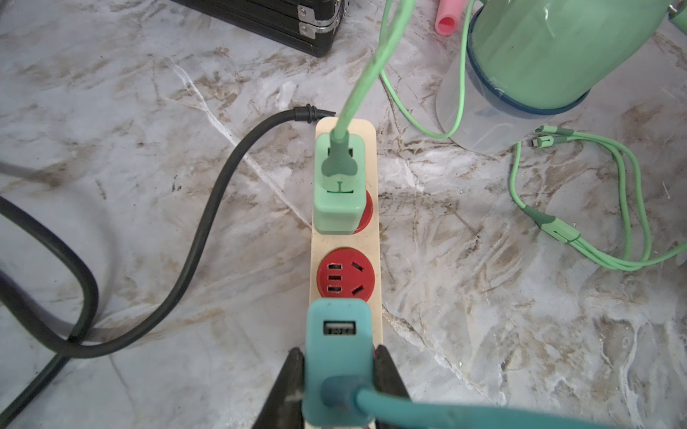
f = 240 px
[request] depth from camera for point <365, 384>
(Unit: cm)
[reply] Around 7.3 cm.
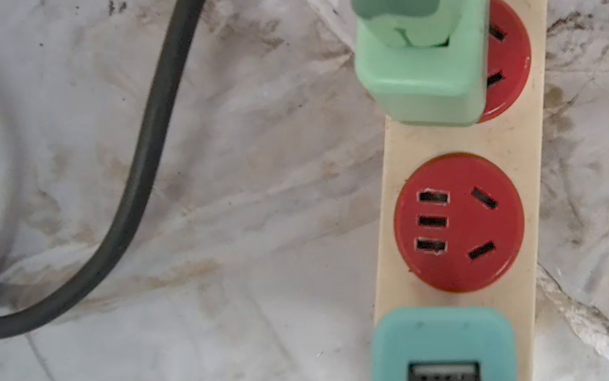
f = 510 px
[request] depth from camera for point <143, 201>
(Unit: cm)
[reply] Around 17.2 cm.
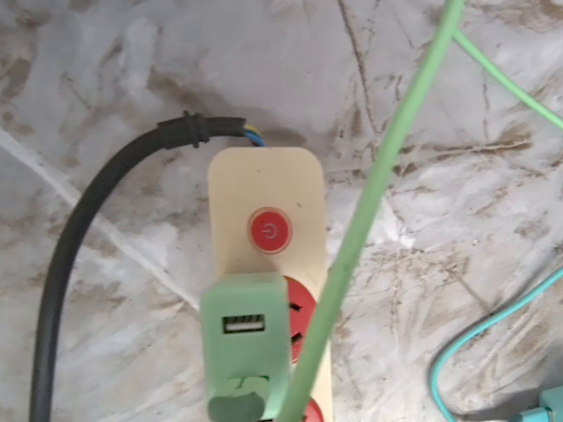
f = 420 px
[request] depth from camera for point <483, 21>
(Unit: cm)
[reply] Around 21.0 cm.
